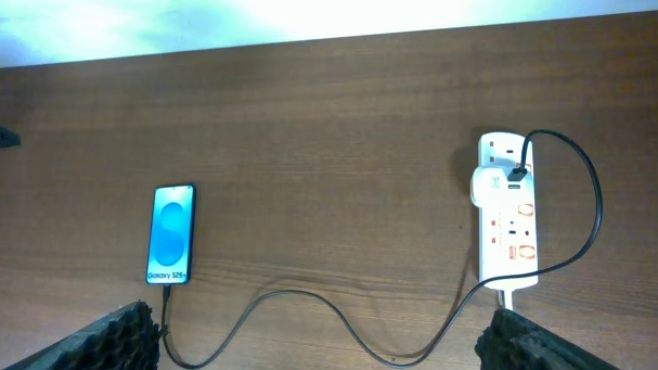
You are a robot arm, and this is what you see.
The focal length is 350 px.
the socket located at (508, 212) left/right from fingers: 23.7 centimeters right
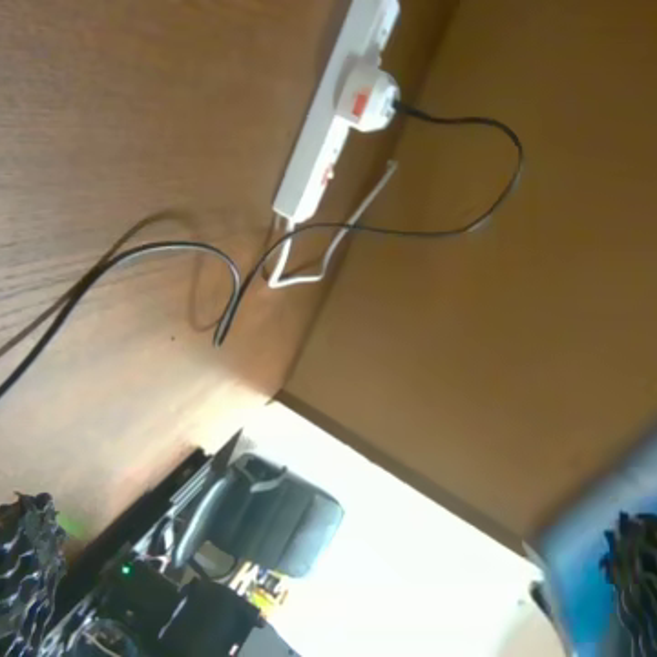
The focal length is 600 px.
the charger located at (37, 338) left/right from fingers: 16.7 centimeters left
